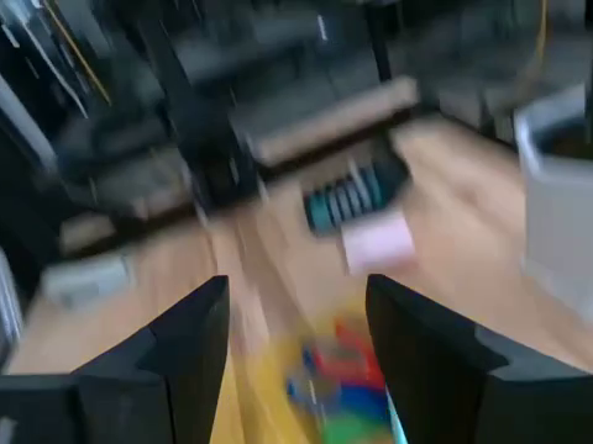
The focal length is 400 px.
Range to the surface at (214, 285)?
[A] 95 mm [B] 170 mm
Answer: [A]
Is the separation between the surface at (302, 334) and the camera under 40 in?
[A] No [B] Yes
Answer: [B]
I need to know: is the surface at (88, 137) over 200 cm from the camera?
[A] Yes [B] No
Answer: [B]
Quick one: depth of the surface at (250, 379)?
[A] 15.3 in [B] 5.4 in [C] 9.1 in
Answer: [A]
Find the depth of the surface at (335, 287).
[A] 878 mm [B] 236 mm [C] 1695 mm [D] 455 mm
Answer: [D]
